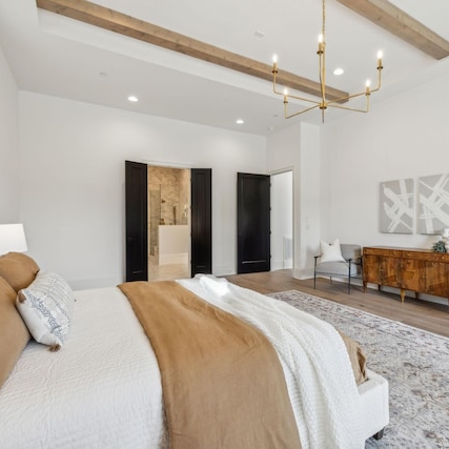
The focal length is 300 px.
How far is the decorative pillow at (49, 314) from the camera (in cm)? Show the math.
Edge pixels: (46, 271), (46, 346)
Physical span ≈ 34.8 cm
Apparent span = 346 - 271 = 75 px
Depth = focal length * physical span / apparent span = 300 * 34.8 / 75 = 139.2 cm
